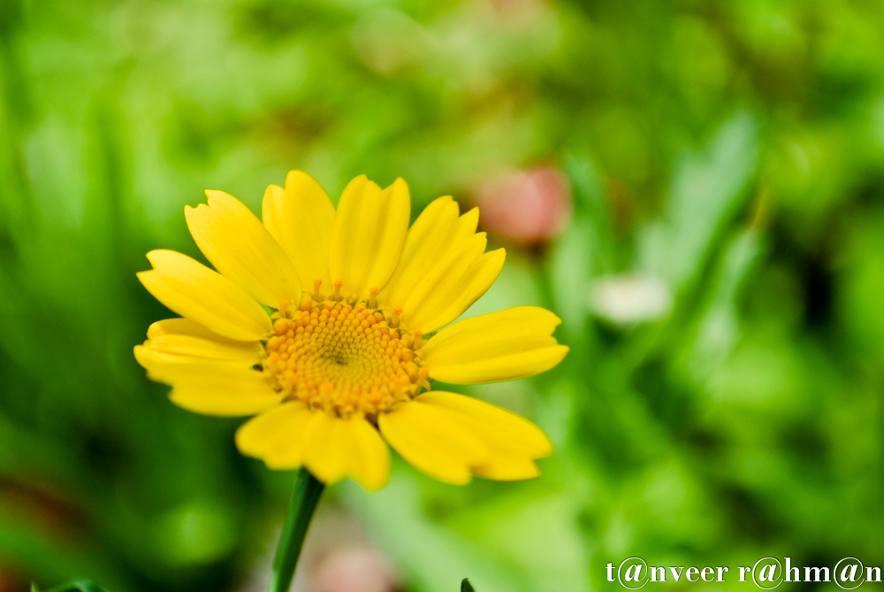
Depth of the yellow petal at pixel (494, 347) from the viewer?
9.5 cm
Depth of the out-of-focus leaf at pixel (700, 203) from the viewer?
16.2 cm
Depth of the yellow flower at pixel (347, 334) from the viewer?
10.3 cm
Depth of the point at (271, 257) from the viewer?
9.9 cm
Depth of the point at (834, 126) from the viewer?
19.9 cm
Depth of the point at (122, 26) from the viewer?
21.5 cm
